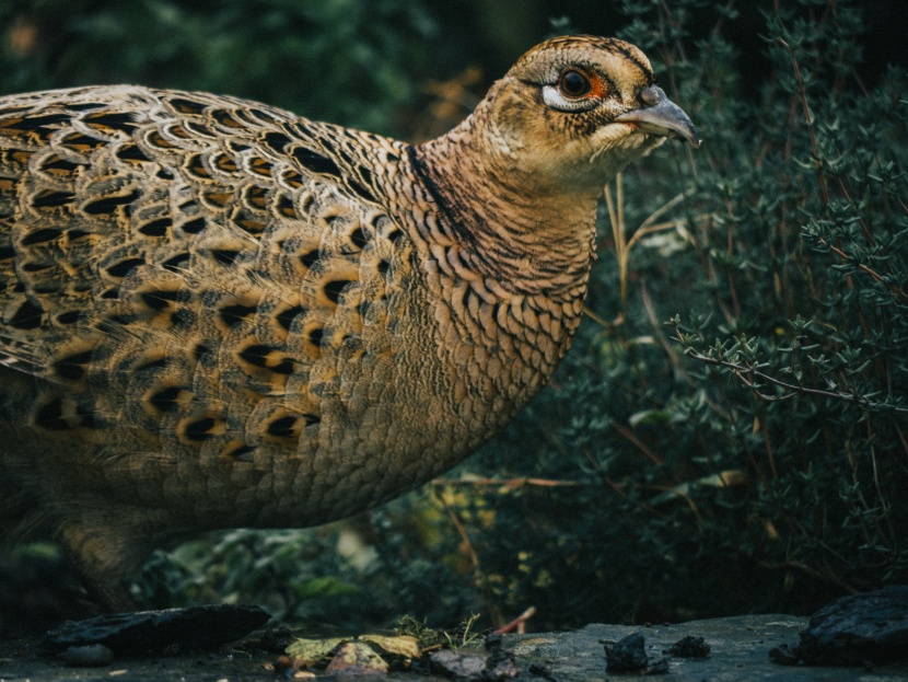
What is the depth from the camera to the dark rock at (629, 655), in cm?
298.2
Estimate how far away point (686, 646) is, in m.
3.146
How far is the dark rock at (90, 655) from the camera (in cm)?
304.7
